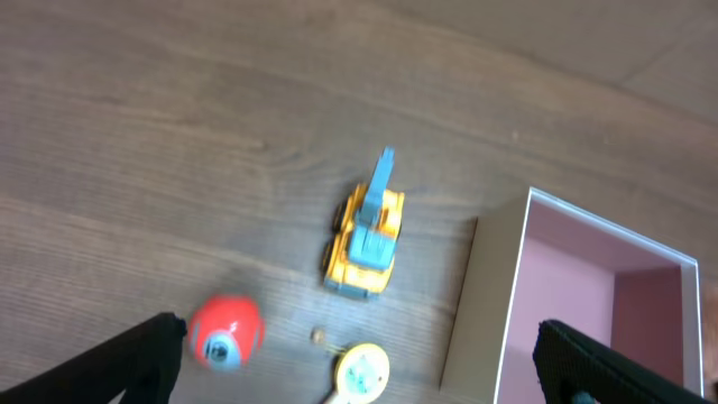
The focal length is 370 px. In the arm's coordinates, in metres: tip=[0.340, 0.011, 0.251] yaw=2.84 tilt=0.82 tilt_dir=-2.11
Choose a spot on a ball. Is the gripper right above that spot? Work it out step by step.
Ball: at (226, 324)
Spot straight below the gripper: (288, 330)
Error right in the picture ≈ -0.050 m
Error up in the picture ≈ 0.003 m
Picture right, in the arm's axes = (cos(yaw), sin(yaw)) = (cos(2.84), sin(2.84)) = (-0.955, 0.297)
Picture up, in the arm's axes = (-sin(yaw), cos(yaw)) = (-0.297, -0.955)
Move = error right × picture right + error up × picture up = -0.050 × (-0.955, 0.297) + 0.003 × (-0.297, -0.955) = (0.047, -0.018) m
Goal = tip + move = (0.340, 0.011) + (0.047, -0.018) = (0.387, -0.007) m
Distance to move = √(0.047² + (-0.018)²) = 0.050 m
Lined up (within 0.02 m)? 0.050 ≥ 0.02, so no
